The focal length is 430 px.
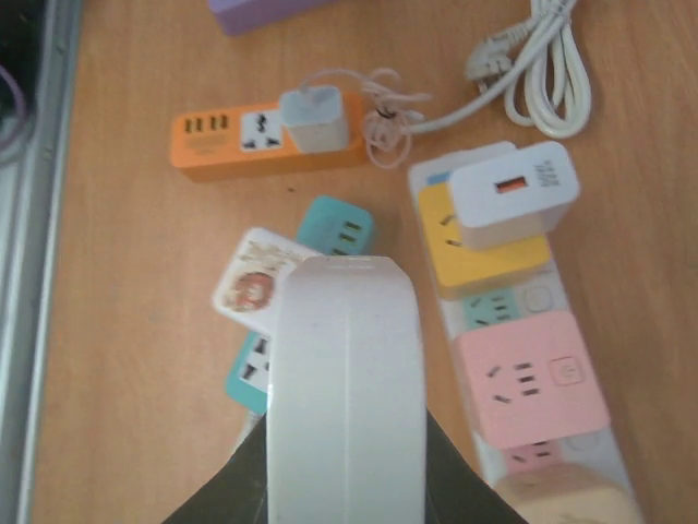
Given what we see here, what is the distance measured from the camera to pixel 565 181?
6.93 inches

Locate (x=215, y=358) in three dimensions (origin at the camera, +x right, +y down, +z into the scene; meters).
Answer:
(-0.102, 0.078, 0.334)

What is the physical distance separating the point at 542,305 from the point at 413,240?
10.2cm

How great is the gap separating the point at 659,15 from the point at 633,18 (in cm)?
1.8

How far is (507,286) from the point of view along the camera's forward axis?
0.889 ft

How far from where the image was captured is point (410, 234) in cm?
33.1

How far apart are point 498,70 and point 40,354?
1.435 feet

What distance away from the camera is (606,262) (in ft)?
0.988

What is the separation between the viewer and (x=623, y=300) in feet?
0.963

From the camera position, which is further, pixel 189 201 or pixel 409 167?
pixel 189 201

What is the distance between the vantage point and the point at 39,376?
35.5 centimetres

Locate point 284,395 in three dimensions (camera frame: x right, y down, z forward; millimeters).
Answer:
(-8, 18, 55)

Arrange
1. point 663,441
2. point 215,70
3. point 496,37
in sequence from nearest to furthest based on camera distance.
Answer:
point 663,441 → point 496,37 → point 215,70

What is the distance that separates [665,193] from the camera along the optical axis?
30.5 cm

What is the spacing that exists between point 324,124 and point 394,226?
0.095 meters

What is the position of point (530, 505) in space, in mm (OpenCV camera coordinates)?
(87, 116, 199)

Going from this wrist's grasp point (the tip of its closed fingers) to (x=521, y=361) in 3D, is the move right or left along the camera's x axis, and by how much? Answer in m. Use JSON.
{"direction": "right", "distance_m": 0.087}

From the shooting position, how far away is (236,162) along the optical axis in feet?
1.107

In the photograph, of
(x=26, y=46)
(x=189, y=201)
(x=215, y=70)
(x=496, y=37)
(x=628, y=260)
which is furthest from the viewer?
(x=26, y=46)

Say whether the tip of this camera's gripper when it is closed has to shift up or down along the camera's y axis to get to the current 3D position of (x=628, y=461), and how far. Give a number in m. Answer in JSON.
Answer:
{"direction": "down", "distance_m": 0.096}

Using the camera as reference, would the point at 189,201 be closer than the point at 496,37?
No

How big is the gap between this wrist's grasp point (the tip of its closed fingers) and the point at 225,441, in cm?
26.1

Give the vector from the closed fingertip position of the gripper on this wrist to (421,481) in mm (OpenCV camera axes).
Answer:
(9, -5, -40)

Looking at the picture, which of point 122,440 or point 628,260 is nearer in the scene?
point 628,260

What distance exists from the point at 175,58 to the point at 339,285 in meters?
0.428

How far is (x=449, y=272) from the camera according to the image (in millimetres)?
231

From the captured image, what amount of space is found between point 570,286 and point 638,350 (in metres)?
0.059
